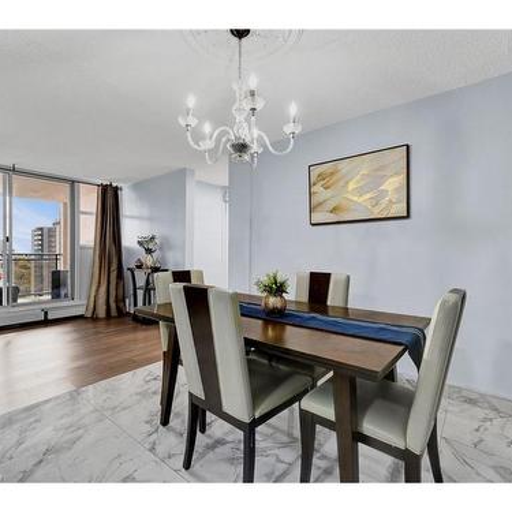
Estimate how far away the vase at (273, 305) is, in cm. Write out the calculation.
Edge pixels: (262, 305), (286, 305)
True size ≈ 15.0 cm
Size in the image = 286 - 262 = 24 px
Focal length ≈ 290 px
Distance = focal length × true size / size in the image = 290 × 15.0 / 24 = 181.2 cm
